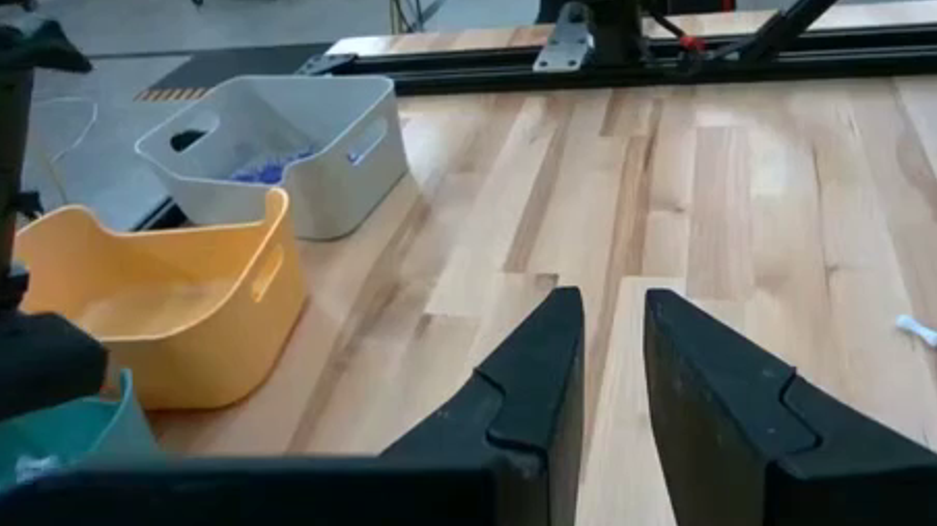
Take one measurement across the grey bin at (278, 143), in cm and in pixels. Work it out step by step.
Real size ≈ 22.1 cm
Opposite edges: (135, 154), (405, 160)
Size in the image = √((405 - 135)² + (160 - 154)²) = 270 px
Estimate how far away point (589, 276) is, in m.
0.463
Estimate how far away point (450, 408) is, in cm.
6.7
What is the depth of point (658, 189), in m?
0.533
